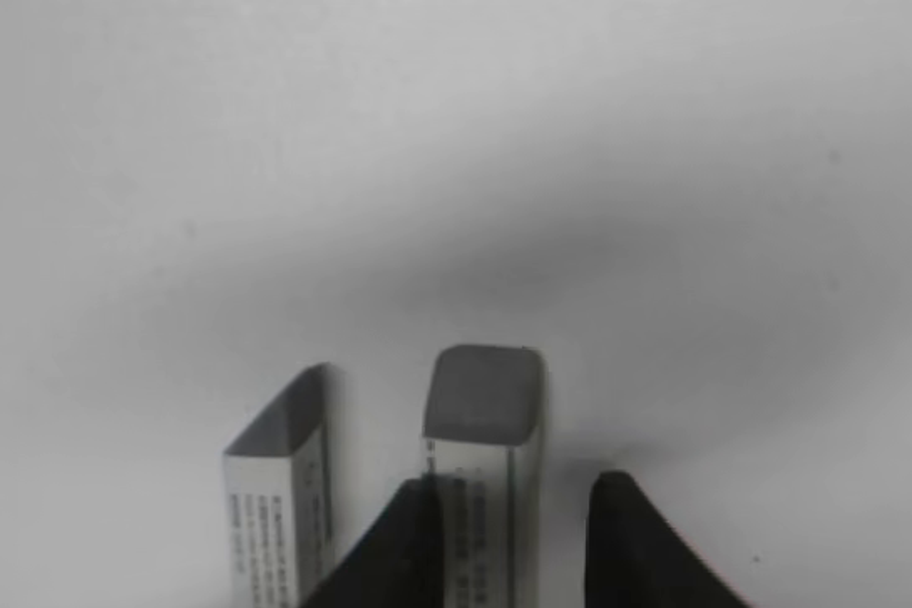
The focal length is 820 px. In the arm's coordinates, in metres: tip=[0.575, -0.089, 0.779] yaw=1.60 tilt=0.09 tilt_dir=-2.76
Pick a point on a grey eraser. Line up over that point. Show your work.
Grey eraser: pixel (484, 551)
Spot straight below the gripper: (517, 539)
Error right in the picture: about -0.005 m
Error up in the picture: about -0.002 m
Picture right, in the arm's axes = (cos(yaw), sin(yaw)) = (cos(1.60), sin(1.60)) = (-0.029, 1.000)
Picture up, in the arm's axes = (-sin(yaw), cos(yaw)) = (-1.000, -0.029)
Move = error right * picture right + error up * picture up = -0.005 * (-0.029, 1.000) + (-0.002) * (-1.000, -0.029) = (0.002, -0.005) m
Target = tip + move = (0.575, -0.089) + (0.002, -0.005) = (0.577, -0.094) m
Distance to move = sqrt(0.002^2 + (-0.005)^2) = 0.005 m
Lined up to begin with (within 0.02 m)? 0.005 < 0.02, so yes
